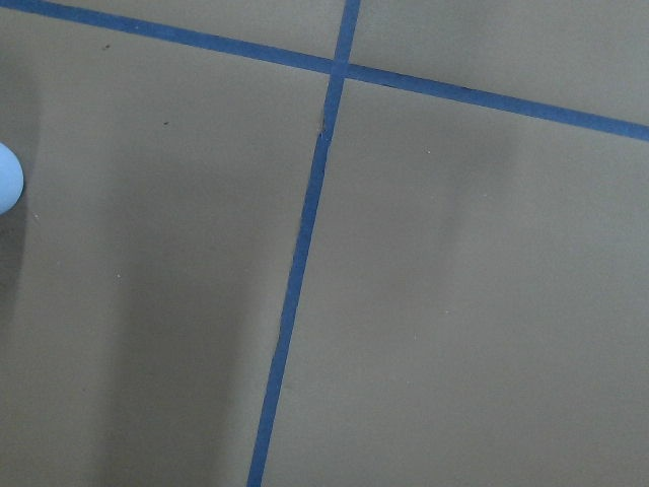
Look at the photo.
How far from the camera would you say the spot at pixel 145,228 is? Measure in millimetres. 330 millimetres
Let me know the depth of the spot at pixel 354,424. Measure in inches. 13.4 inches
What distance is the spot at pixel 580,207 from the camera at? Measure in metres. 0.332 metres
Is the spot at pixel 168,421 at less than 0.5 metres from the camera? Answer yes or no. yes
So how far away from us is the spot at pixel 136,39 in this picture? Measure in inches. 12.7 inches
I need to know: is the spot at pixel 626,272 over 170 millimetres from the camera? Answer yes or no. yes
